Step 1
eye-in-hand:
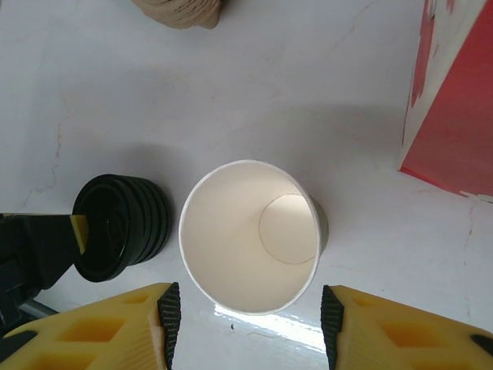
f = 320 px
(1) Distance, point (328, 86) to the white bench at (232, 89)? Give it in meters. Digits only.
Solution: 0.095
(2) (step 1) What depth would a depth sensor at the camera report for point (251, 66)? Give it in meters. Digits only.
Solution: 0.311
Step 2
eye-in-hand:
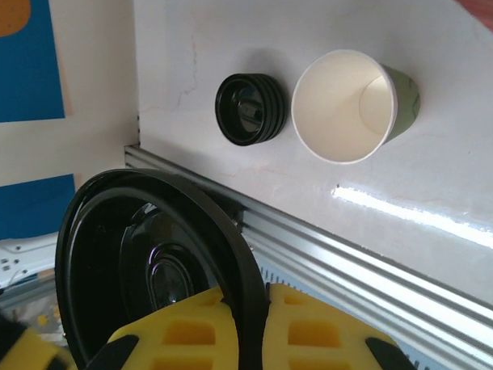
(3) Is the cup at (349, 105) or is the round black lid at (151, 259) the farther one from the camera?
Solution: cup
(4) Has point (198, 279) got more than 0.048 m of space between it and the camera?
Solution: Yes.
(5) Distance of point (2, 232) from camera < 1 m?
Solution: Yes.
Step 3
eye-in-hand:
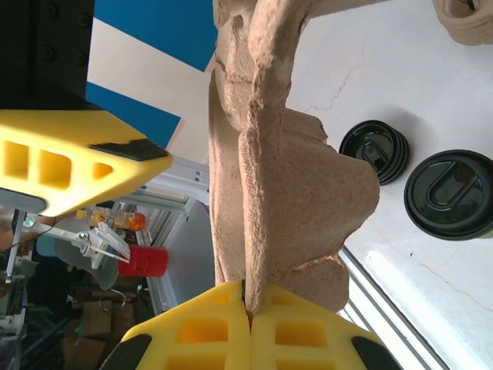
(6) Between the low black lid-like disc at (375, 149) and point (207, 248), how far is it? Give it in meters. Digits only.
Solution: 0.497
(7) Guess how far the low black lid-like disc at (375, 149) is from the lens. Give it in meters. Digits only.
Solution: 0.453
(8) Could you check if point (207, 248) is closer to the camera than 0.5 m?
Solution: No.
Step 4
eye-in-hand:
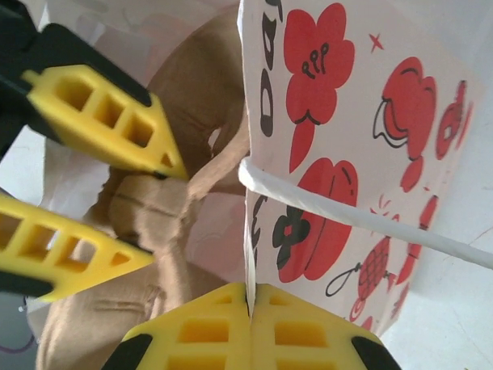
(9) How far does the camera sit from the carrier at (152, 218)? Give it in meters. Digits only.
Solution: 0.115
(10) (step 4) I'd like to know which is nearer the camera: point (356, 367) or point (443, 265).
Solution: point (356, 367)
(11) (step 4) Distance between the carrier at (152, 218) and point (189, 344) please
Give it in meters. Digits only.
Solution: 0.062
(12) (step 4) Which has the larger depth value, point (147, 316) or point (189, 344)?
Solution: point (147, 316)
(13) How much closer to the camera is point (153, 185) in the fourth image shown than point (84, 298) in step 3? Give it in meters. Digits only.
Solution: 2.316
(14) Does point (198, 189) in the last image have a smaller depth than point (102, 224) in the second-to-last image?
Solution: Yes.
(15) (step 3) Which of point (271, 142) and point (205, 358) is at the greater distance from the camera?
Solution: point (271, 142)
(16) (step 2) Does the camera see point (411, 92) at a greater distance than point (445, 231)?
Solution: No.
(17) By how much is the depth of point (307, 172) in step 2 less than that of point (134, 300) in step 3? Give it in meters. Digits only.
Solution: 2.077
